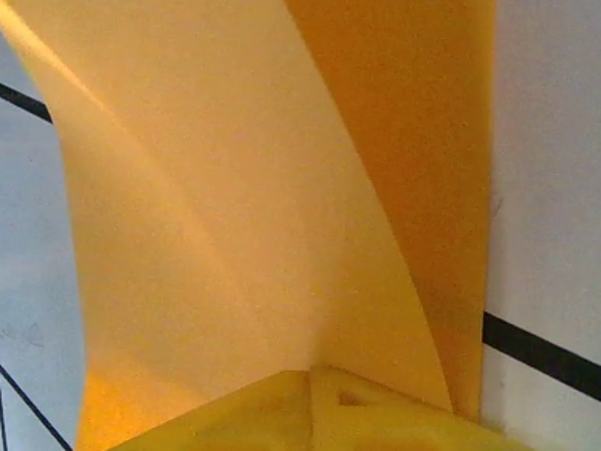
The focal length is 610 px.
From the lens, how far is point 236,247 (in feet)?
0.308

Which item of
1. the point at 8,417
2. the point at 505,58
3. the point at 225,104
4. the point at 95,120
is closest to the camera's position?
the point at 505,58

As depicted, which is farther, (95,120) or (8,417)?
(8,417)

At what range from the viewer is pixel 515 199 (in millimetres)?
63

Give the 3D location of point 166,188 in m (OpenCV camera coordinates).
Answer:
(-0.022, -0.006, 0.102)

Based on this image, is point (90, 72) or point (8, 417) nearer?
point (90, 72)

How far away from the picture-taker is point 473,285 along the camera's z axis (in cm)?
7.0

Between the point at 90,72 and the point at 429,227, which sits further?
the point at 90,72

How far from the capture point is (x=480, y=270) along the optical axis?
6.8 cm

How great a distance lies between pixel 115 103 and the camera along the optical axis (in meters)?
0.103

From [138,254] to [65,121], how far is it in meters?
0.032

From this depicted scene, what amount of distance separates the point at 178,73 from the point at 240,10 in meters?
0.017

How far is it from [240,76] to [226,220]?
0.023m

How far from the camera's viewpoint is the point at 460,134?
6.4cm

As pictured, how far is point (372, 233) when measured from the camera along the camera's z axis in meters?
0.075

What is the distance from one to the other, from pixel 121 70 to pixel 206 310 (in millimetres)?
43

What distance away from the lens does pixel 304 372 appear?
8.9 cm

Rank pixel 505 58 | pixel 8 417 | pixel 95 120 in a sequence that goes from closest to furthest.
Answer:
1. pixel 505 58
2. pixel 95 120
3. pixel 8 417

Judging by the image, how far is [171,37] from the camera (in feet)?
0.292

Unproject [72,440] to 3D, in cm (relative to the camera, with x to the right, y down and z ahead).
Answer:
(-6.5, 6.1, 17.7)

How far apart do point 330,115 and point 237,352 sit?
4.7 cm

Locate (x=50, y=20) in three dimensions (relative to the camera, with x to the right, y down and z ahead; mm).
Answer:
(-46, -37, 108)
